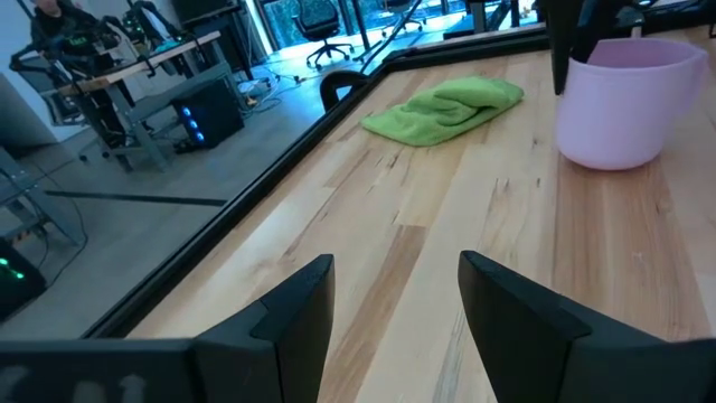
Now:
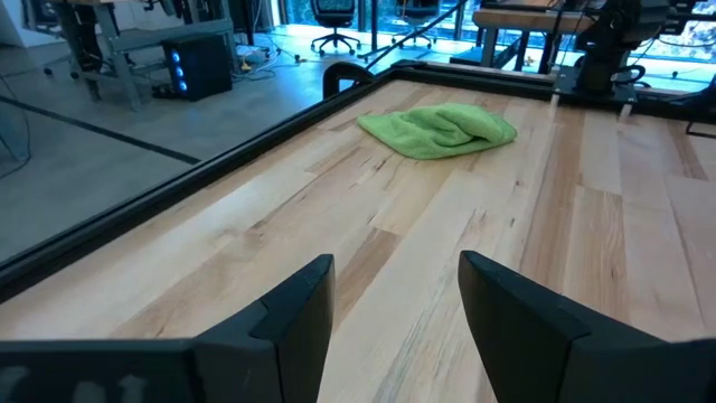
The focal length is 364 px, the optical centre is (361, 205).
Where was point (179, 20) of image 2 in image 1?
[181, 77]
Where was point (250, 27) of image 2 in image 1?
[245, 63]
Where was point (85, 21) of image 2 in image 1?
[102, 104]
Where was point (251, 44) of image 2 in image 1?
[250, 78]
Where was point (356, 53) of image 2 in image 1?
[351, 57]
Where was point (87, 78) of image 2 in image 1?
[117, 154]
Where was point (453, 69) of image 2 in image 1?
[445, 46]
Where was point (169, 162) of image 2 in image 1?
[203, 211]
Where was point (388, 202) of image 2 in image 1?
[408, 196]
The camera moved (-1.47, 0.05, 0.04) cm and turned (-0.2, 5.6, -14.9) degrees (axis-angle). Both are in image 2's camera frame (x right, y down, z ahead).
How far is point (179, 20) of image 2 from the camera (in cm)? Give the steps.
Same point in image 1: (181, 77)
Lens distortion: small
Without the rotation = (181, 77) rotated by (0.2, -5.6, 14.9) degrees = (177, 20)
Shift in x = 177 - 179 = -2 px, too small to triangulate
Estimated depth ≈ 349.0 cm
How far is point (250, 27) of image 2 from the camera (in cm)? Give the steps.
Same point in image 1: (245, 63)
Lens distortion: small
Without the rotation = (245, 63) rotated by (0.2, -5.6, 14.9) degrees = (247, 26)
Shift in x = 247 - 250 = -3 px, too small to triangulate
Estimated depth ≈ 441.2 cm
